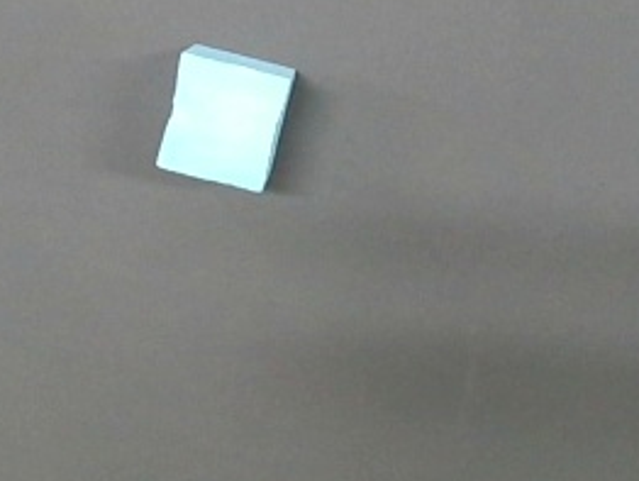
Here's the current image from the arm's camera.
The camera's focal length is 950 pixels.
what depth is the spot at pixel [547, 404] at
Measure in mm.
588
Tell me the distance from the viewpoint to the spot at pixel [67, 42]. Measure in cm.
53.2
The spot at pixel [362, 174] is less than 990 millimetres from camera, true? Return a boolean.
True
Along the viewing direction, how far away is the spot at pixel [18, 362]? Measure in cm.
58.8
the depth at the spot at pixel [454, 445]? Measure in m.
0.597
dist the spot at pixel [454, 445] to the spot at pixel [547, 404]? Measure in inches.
2.5
